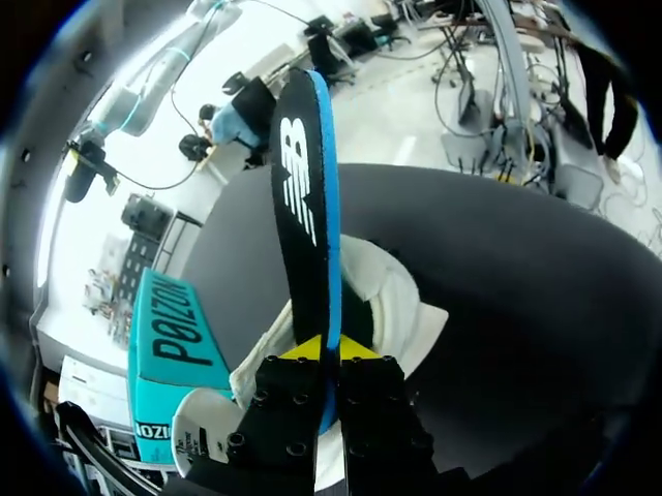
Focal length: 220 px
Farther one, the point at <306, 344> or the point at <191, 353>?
point at <191, 353>
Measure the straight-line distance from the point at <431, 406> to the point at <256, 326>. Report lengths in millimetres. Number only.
251
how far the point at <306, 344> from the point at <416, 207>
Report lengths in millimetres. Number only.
175
